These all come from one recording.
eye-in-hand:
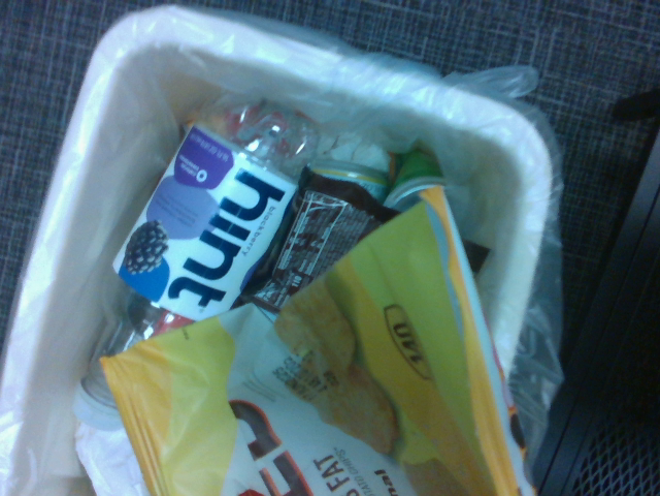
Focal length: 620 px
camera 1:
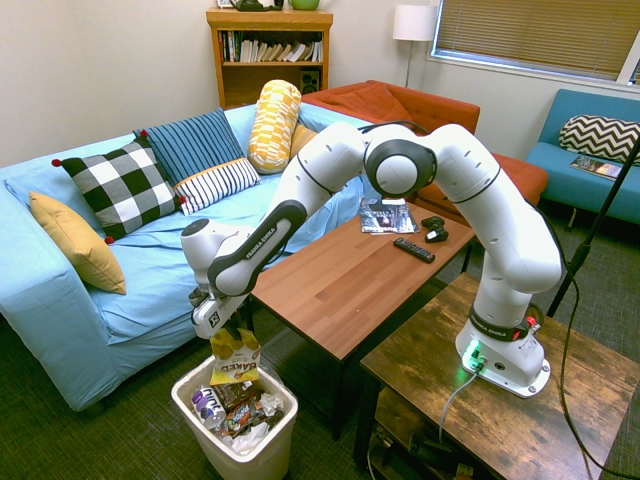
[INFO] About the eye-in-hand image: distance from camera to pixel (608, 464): 54 cm
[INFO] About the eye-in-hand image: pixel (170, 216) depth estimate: 32 cm
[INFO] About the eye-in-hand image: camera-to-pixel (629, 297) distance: 52 cm
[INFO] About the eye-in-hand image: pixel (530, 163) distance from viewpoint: 27 cm
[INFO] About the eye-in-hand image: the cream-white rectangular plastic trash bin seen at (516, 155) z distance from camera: 27 cm
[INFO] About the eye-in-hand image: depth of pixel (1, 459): 30 cm
